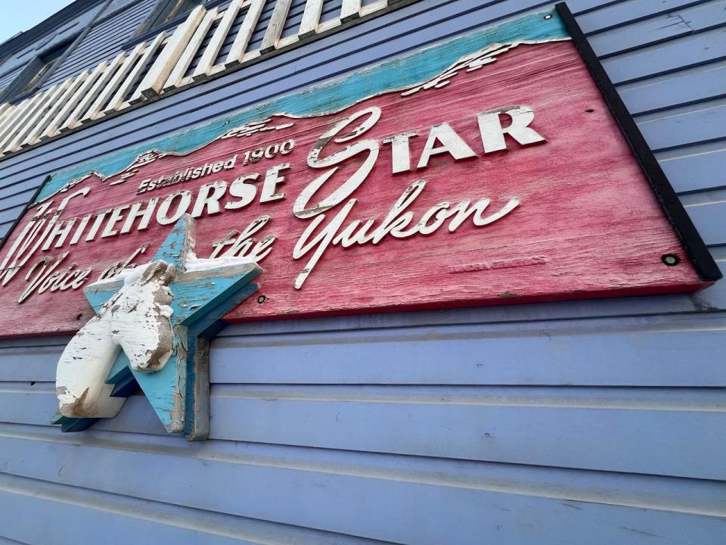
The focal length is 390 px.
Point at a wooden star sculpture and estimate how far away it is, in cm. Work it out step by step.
Position in the image: (152, 337)
Edge pixels: (76, 430), (234, 257)
Span in the image = √((234 − 76)² + (430 − 257)²) = 234 px
True span ≈ 77.2 cm
Depth = focal length × true span / span in the image = 390 × 77.2 / 234 = 128.7 cm
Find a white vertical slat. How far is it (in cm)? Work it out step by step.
Position in the image: (168, 57)
Edge pixels: (136, 103), (203, 6)
Span in the image = √((203 − 136)² + (103 − 6)²) = 118 px
True span ≈ 80.7 cm
Depth = focal length × true span / span in the image = 390 × 80.7 / 118 = 266.7 cm
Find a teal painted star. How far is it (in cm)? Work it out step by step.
Position in the image: (188, 330)
Edge pixels: (153, 409), (193, 222)
Span in the image = √((193 − 153)² + (409 − 222)²) = 191 px
True span ≈ 62.4 cm
Depth = focal length × true span / span in the image = 390 × 62.4 / 191 = 127.4 cm
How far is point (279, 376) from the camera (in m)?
1.217
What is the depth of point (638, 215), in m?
0.977
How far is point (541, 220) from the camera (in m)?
1.051
